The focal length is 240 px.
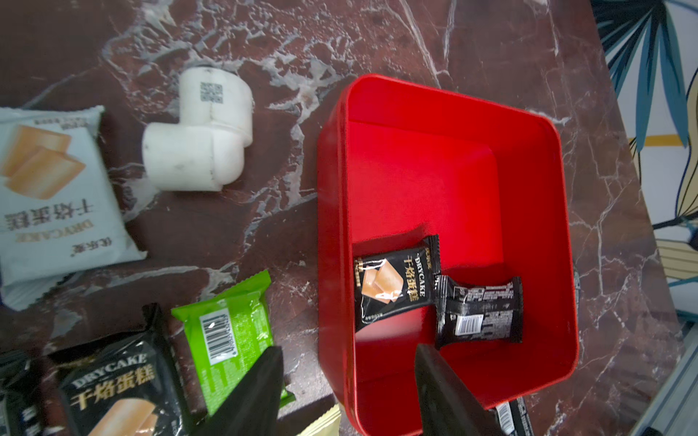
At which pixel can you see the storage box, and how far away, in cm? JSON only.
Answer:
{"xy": [434, 169], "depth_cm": 21.8}

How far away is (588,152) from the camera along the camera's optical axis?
0.316m

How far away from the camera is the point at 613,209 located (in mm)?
326

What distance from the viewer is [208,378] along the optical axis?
0.135 m

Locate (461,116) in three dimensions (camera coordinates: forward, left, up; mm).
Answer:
(187, -86, 72)

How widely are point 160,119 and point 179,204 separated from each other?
0.166ft

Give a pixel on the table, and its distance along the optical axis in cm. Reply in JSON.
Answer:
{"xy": [415, 37], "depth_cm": 22.7}

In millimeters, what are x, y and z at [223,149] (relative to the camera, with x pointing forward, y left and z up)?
(131, 67, 34)

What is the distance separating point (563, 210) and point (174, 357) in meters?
0.279

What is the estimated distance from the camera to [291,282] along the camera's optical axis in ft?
0.554

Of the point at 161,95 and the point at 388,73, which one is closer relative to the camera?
the point at 161,95

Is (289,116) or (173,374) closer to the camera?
(173,374)

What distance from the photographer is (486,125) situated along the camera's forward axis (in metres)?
0.202

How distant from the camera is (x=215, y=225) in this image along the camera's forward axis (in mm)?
155

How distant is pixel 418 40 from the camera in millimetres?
228

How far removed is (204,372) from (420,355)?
0.391 feet

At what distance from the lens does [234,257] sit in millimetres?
158

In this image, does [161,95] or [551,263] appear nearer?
[161,95]

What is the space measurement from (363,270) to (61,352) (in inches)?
6.09
